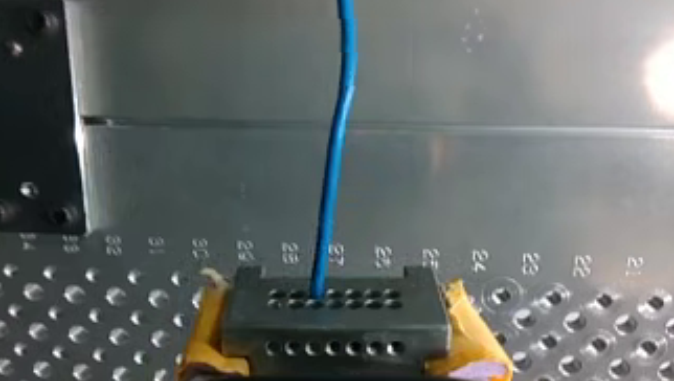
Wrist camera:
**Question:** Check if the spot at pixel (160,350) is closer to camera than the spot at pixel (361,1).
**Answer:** No.

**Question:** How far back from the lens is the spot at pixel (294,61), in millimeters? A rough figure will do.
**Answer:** 251 mm.

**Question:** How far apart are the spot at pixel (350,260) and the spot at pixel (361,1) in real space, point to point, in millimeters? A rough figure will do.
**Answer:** 104 mm.

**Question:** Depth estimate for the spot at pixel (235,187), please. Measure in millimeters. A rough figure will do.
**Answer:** 266 mm.

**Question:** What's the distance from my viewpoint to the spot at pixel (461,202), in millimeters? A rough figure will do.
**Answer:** 256 mm.

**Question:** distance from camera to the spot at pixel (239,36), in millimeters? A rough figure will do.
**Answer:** 252 mm.

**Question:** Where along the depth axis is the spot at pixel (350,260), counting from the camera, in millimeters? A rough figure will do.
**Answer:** 267 mm.

